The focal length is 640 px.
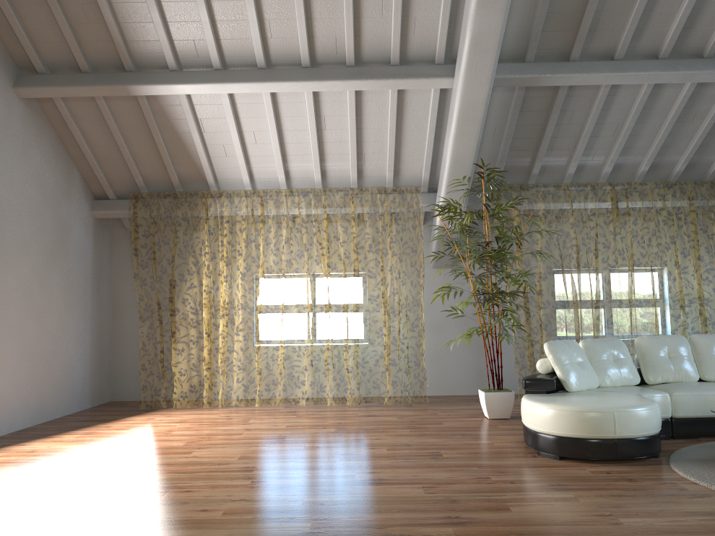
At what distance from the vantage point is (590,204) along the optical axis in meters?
12.5

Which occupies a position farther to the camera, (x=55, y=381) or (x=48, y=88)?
(x=55, y=381)

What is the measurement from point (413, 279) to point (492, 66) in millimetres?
8843

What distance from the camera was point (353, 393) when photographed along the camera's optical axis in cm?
1405

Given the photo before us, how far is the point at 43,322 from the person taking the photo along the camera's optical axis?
6594mm

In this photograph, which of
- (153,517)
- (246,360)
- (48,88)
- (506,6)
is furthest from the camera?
(246,360)

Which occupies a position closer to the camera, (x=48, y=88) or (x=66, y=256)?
(x=48, y=88)

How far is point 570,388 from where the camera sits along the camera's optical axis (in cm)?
503

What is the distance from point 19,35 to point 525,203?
31.8 feet

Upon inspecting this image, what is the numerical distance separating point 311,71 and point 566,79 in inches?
95.5

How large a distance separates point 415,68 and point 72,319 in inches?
184

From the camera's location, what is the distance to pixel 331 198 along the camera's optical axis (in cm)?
1502

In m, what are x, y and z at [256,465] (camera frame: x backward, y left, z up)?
(-4.38, 0.69, -1.35)

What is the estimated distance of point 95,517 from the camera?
3.26m

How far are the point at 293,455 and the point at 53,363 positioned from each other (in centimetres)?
348

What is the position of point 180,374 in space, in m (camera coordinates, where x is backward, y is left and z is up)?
(-16.20, 4.47, -2.69)

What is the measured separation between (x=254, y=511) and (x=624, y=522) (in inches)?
71.4

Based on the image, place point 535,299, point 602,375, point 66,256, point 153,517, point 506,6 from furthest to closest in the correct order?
point 535,299
point 66,256
point 602,375
point 506,6
point 153,517

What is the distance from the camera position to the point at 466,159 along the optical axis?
6562 mm

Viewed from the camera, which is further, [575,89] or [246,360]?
[246,360]

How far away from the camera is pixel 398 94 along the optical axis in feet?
21.5

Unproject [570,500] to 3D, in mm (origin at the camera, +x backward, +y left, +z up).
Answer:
(-3417, -1130, -1236)

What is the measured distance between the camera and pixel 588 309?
12.5m
